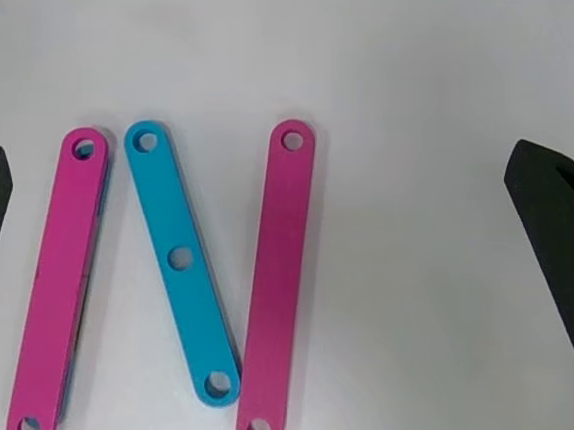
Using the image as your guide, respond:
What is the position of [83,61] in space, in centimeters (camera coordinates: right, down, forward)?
(-8.9, -6.7, 27.2)

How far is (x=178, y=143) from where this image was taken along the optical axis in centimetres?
26.5

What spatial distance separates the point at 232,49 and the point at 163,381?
13.8 cm

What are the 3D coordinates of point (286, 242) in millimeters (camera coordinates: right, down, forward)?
(-1, 11, 250)

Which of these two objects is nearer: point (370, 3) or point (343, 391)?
point (343, 391)

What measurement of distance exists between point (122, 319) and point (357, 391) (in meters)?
0.095

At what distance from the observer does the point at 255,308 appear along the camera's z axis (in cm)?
24.6

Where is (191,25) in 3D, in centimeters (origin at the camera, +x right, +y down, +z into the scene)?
(-4.1, -8.1, 27.2)

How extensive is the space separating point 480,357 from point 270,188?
9.9 centimetres

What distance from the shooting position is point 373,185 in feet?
0.851

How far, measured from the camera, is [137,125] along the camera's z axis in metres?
0.259

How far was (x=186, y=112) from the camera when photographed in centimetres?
26.7

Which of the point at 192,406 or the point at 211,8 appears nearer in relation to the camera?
the point at 192,406

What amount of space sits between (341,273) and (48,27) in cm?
16.6

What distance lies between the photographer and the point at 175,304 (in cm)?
24.9

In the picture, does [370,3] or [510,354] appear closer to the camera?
[510,354]

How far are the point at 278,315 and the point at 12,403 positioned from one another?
10.9 cm

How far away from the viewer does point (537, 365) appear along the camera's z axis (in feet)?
0.812

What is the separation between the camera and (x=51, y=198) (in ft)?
0.827

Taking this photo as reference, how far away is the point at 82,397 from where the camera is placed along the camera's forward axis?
0.827 ft

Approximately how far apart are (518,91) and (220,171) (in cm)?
12.0
